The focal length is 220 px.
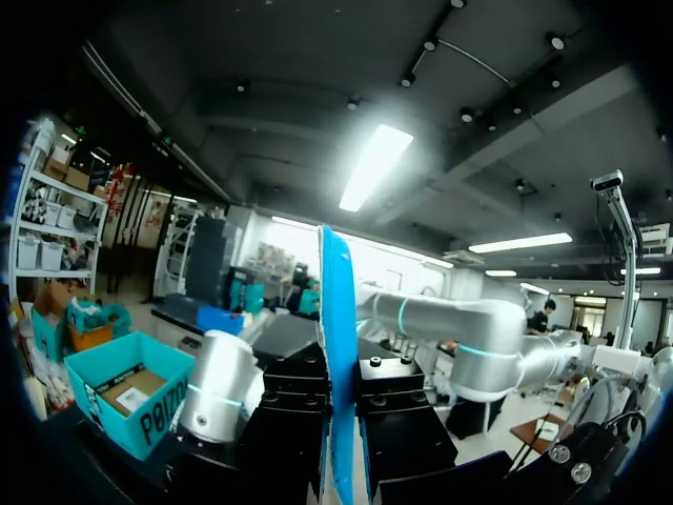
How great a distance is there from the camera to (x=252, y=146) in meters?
3.083

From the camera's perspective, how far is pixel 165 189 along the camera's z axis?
3137 millimetres

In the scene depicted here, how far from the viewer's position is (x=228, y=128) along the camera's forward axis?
2.655 meters

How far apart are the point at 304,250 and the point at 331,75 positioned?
3758 millimetres

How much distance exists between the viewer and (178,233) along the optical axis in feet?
10.836

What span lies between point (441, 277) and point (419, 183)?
2980mm

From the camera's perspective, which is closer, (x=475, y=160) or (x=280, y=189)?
(x=475, y=160)

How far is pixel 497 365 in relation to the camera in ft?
0.929

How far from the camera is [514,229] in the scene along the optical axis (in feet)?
9.683

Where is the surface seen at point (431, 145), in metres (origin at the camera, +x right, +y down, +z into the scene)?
(1.023, -1.308, 2.191)

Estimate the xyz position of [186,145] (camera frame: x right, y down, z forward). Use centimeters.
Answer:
(-243.7, -176.1, 248.7)

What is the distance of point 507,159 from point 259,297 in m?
3.221

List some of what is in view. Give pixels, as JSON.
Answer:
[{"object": "insole", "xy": [339, 368]}]

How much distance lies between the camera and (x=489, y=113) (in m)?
1.375

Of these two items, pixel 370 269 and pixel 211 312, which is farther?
pixel 370 269

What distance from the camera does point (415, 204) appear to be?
3245mm

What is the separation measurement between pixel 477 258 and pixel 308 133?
14.366ft

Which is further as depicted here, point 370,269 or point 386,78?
point 370,269
